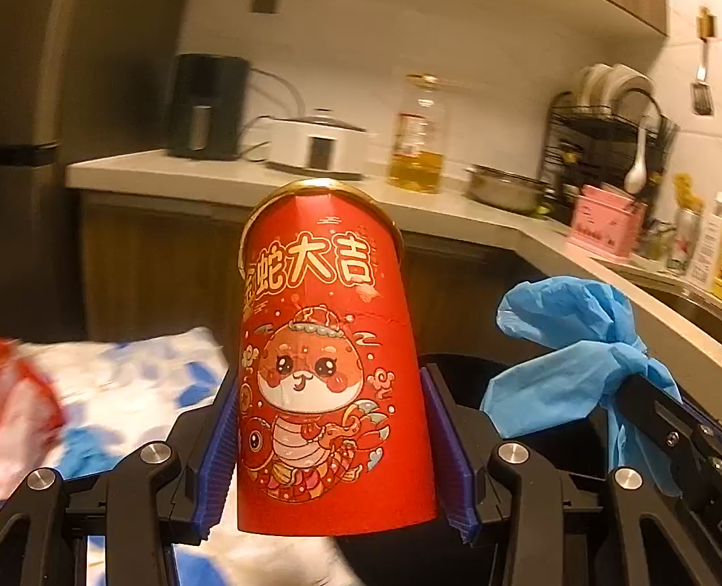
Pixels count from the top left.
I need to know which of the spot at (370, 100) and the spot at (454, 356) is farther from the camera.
spot at (370, 100)
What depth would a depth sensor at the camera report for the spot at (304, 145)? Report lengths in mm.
952
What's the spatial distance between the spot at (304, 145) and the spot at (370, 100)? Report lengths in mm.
408
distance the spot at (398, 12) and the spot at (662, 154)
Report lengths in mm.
954
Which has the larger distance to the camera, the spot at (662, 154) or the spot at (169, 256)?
spot at (662, 154)
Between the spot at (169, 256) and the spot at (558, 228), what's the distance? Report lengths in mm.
1007
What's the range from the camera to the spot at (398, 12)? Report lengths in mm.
1110
